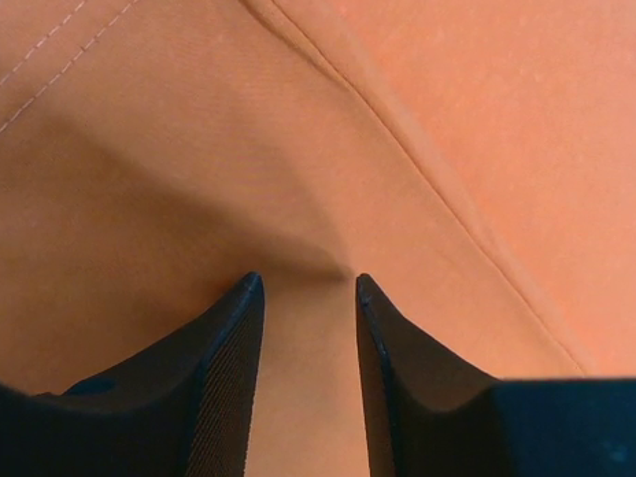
<question>Ranking the surface at x=161, y=351 and the surface at x=210, y=95 by distance from the camera, which comes out farther?</question>
<answer>the surface at x=210, y=95</answer>
<question>Quick one: depth of the surface at x=300, y=180? Give it in mm.</question>
<answer>146mm</answer>
<question>closer one? the surface at x=442, y=180 / the surface at x=328, y=51</question>
<answer>the surface at x=328, y=51</answer>
